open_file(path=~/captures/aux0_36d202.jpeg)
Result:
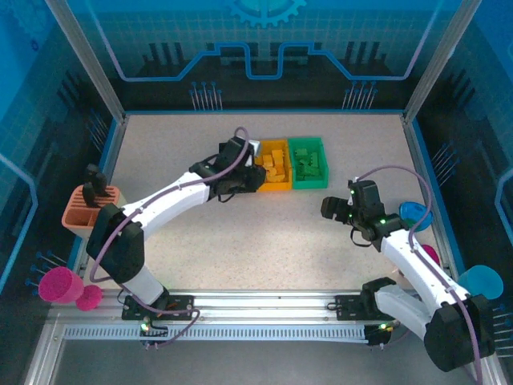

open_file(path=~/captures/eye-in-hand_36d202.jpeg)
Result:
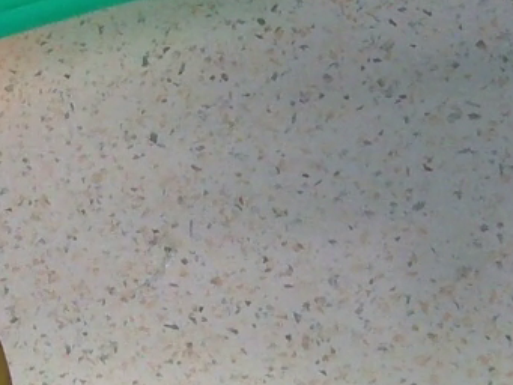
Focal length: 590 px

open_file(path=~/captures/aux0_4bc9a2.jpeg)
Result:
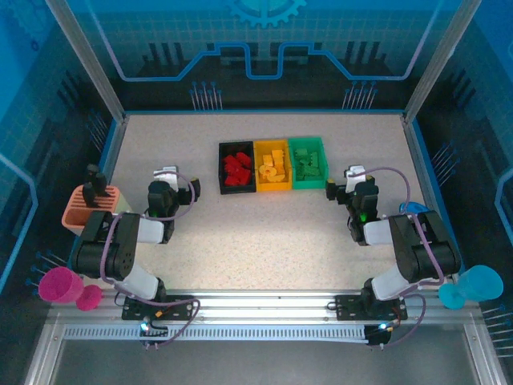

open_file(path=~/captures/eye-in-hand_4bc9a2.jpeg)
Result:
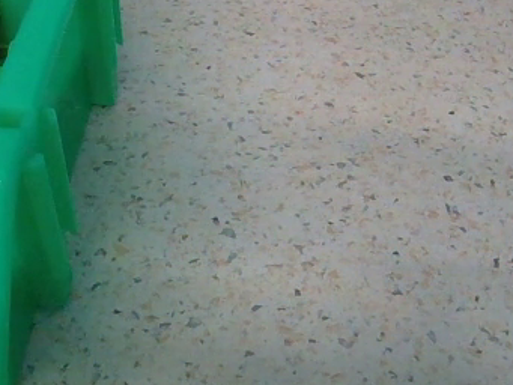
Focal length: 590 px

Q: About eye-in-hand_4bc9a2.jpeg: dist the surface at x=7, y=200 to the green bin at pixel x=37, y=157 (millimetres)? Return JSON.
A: {"value_mm": 15}
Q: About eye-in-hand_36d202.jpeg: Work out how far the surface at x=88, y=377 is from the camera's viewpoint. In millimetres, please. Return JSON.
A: {"value_mm": 216}
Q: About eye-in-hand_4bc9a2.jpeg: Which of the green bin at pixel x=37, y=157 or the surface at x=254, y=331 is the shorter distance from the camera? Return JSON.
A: {"value": "green bin at pixel x=37, y=157"}
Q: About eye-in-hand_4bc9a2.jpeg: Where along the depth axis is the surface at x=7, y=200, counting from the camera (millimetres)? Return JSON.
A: {"value_mm": 119}
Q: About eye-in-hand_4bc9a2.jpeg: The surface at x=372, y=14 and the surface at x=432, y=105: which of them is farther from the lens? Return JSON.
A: {"value": "surface at x=372, y=14"}
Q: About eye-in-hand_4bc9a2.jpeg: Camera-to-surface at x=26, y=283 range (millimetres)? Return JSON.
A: {"value_mm": 162}
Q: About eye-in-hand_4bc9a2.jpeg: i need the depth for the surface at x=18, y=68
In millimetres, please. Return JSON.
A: {"value_mm": 138}
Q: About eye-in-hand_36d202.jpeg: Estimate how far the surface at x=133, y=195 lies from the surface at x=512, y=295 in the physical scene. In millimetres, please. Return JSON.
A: {"value_mm": 133}
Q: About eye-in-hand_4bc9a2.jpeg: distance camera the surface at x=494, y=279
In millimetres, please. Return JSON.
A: {"value_mm": 204}
